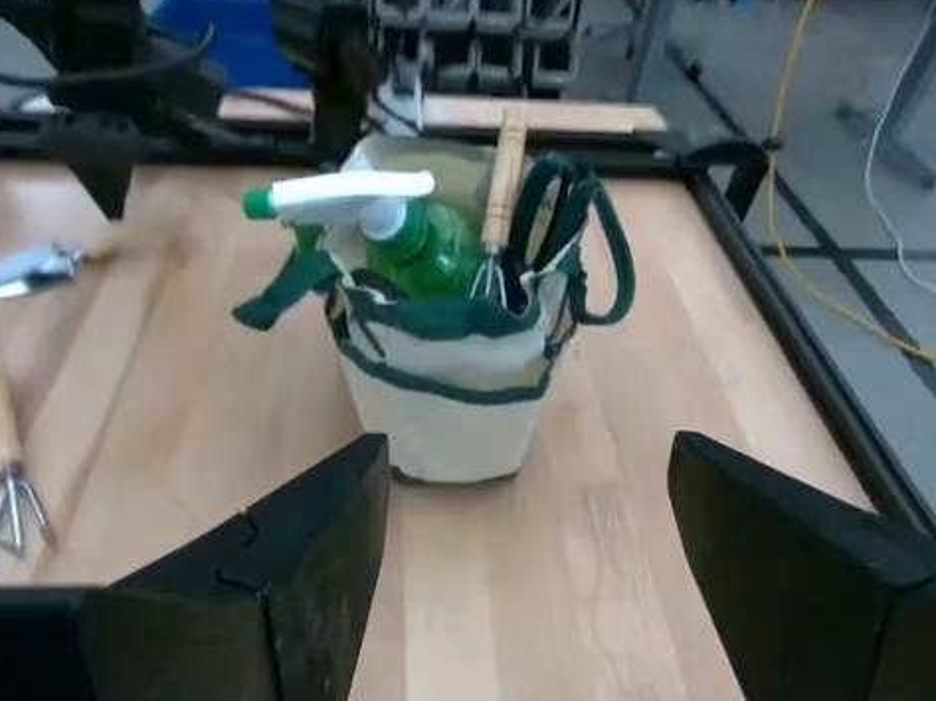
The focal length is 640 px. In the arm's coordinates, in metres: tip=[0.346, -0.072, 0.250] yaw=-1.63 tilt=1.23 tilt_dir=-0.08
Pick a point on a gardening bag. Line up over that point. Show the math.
Gardening bag: at (452, 375)
Going straight down, the gripper lands: below the image
Error right in the image ~ -0.008 m
Error up in the image ~ 0.160 m
Image right, in the arm's axes = (cos(yaw), sin(yaw)) = (cos(-1.63), sin(-1.63)) = (-0.059, -0.998)
Image up, in the arm's axes = (-sin(yaw), cos(yaw)) = (0.998, -0.059)
Move = error right * image right + error up * image up = -0.008 * (-0.059, -0.998) + 0.160 * (0.998, -0.059) = (0.160, -0.001) m
Goal = tip + move = (0.346, -0.072) + (0.160, -0.001) = (0.506, -0.073) m
Distance to move = sqrt(0.160**2 + (-0.001)**2) = 0.160 m
Lined up before the move (within 0.02 m)? 0.160 >= 0.02, so no
